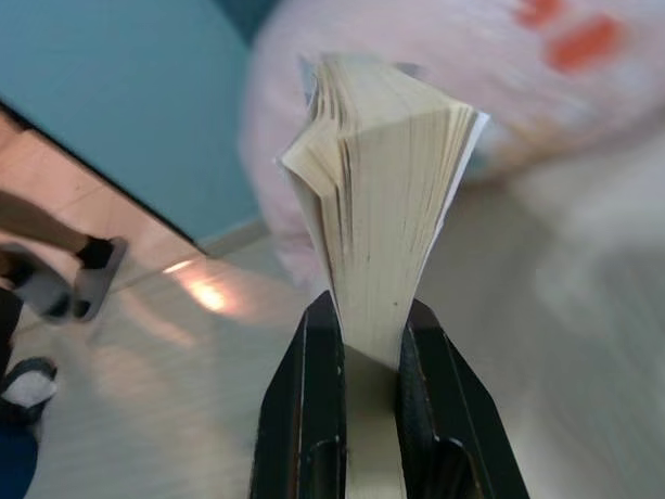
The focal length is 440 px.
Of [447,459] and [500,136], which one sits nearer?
[447,459]

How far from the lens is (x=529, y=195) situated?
0.260 meters

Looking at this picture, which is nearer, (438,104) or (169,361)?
(438,104)

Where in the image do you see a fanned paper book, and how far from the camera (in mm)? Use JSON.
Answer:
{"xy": [385, 197], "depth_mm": 74}

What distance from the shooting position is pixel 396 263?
7.6 centimetres

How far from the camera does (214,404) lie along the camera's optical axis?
0.842 meters

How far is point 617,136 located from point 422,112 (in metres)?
0.235

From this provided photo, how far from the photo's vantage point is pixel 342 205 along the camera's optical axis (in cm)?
7.3

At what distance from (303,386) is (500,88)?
20.2cm

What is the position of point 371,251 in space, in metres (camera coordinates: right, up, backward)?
(0.007, 0.000, -0.075)

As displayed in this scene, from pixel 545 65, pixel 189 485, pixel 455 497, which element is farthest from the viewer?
pixel 189 485

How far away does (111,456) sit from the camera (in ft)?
2.905

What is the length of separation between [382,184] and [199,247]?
97.1 centimetres

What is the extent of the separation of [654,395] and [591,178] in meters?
0.120

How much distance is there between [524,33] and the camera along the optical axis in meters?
0.208

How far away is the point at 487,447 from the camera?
65mm

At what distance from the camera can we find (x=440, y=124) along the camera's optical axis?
0.237 ft

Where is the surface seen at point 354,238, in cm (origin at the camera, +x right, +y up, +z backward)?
(0.4, 0.2, -7.4)
